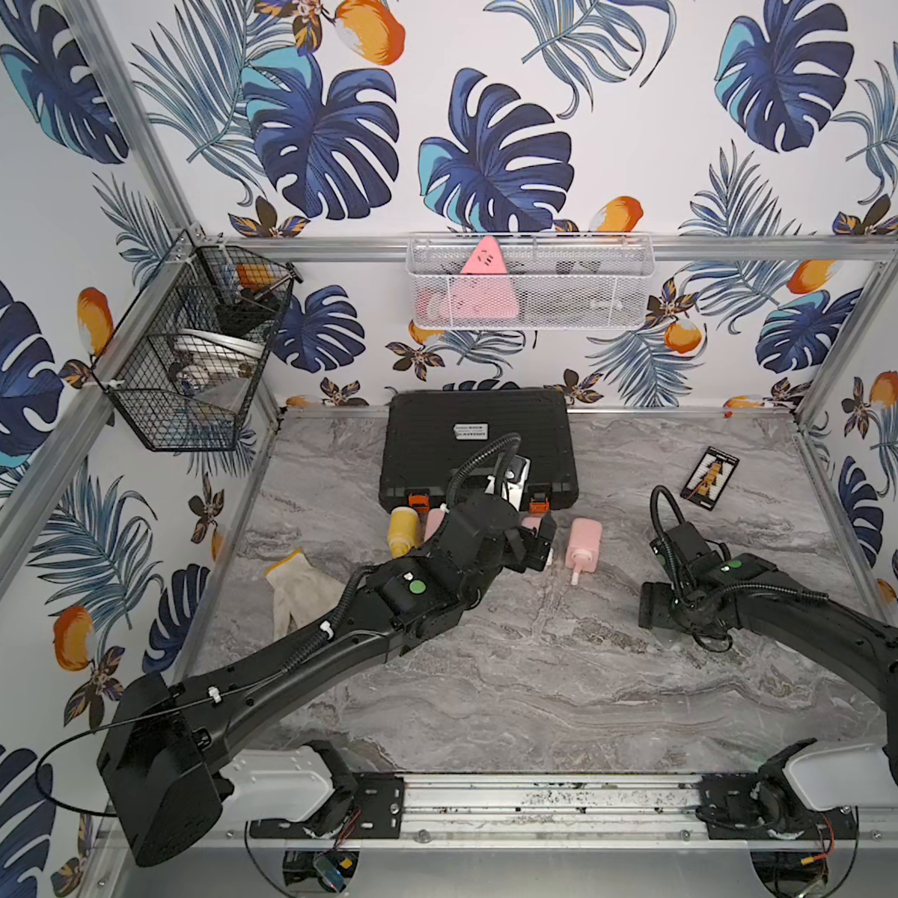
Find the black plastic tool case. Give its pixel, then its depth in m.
(427, 433), 1.109 m
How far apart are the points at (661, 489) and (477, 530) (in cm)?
34.5
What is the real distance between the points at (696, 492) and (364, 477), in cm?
65.3
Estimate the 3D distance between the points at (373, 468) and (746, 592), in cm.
77.6
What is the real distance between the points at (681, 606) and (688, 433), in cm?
55.4
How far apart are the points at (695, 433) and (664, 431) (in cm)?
6.5
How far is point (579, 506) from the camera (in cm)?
108.5
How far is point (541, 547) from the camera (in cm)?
69.1
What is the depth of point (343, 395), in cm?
126.9
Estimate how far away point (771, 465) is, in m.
1.156
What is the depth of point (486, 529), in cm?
54.5
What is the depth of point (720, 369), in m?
1.201
